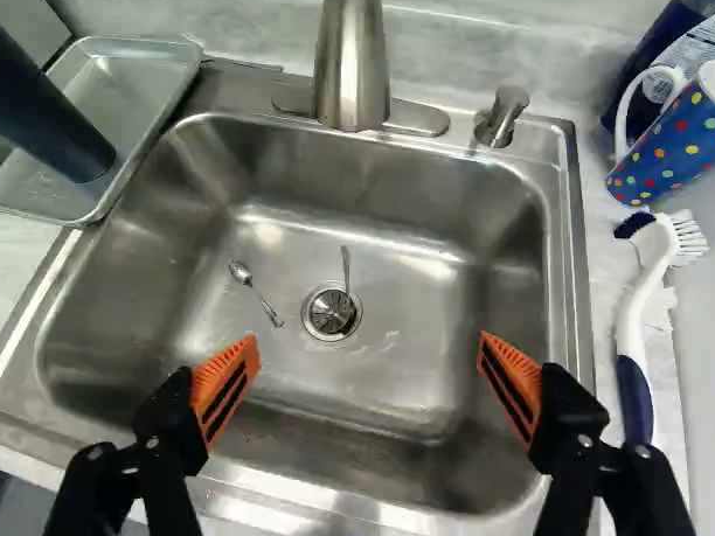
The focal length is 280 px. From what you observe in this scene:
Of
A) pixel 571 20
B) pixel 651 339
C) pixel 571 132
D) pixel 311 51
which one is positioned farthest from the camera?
pixel 311 51

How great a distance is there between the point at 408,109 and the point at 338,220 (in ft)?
0.744

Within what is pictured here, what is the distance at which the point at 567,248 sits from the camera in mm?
322

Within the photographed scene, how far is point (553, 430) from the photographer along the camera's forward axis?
0.107 meters

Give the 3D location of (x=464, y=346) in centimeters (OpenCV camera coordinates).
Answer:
(17.8, 13.1, 45.7)

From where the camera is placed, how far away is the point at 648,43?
0.277m

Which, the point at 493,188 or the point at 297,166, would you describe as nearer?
the point at 493,188

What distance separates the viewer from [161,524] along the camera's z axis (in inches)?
3.12

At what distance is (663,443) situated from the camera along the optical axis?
233mm

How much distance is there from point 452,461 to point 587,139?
0.484 meters

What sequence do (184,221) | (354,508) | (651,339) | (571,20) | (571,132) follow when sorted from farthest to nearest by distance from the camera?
(184,221) > (571,132) > (571,20) > (651,339) > (354,508)

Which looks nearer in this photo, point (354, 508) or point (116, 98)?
point (354, 508)

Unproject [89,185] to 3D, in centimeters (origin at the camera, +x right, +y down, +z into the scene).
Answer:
(-34.9, -10.8, 37.1)

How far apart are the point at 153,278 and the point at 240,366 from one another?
0.364 meters

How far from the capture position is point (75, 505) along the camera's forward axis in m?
0.083

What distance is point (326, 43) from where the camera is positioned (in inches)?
6.78

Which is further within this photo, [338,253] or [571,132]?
[338,253]

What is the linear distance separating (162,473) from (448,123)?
0.452m

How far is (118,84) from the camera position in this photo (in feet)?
1.466

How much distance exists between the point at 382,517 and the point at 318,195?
18.01 inches

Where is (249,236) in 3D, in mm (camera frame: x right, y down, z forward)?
(-215, -62, 565)

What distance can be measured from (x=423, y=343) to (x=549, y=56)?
45.3cm

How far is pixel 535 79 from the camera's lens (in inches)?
15.31
